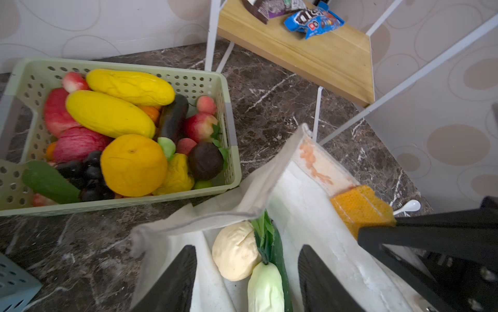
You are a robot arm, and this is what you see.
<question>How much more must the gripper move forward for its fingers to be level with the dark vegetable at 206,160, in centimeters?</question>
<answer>18.1 centimeters.</answer>
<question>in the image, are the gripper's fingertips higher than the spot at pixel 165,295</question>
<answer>Yes.</answer>
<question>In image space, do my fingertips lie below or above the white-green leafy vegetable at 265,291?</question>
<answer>Above.</answer>
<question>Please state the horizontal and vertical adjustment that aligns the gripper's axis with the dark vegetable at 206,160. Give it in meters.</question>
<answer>Left 0.060 meters, down 0.041 meters.</answer>
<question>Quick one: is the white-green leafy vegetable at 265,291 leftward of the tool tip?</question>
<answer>No.</answer>
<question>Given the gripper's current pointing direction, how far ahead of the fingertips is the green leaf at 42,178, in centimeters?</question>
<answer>11.2 centimeters.</answer>
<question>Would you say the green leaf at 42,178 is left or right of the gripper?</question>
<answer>Left.</answer>
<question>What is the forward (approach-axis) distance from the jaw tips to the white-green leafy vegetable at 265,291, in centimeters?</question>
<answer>6.5 centimeters.</answer>
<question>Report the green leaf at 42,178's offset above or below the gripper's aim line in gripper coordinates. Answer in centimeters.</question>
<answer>Down 2.4 centimeters.</answer>
